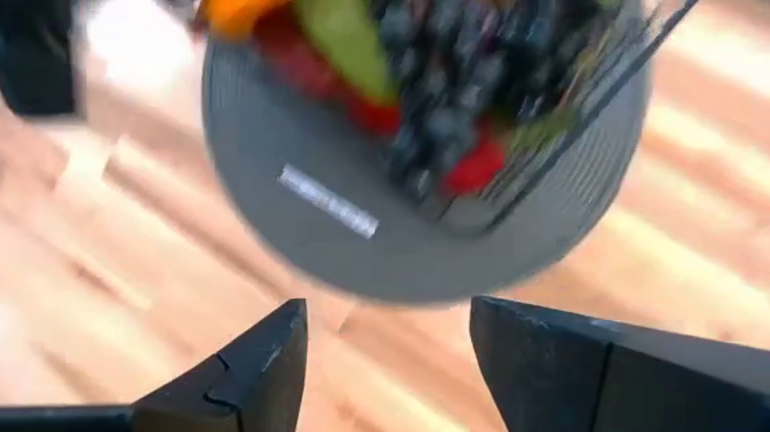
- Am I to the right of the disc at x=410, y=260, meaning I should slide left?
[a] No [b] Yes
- a
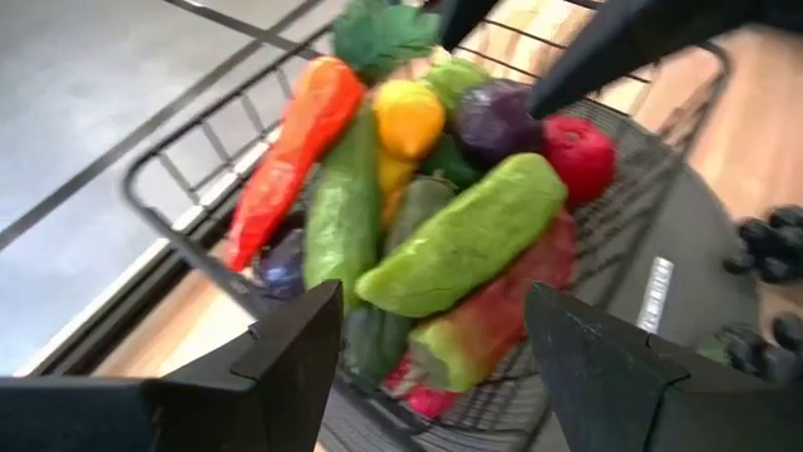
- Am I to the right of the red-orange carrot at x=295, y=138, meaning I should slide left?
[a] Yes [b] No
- a
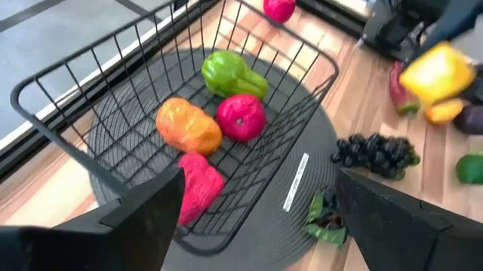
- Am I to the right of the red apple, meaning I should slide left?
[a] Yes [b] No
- a
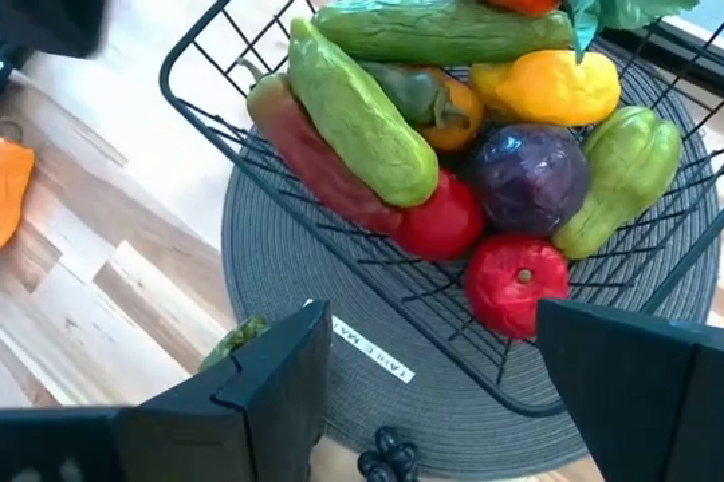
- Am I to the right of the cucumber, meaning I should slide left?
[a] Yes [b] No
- a
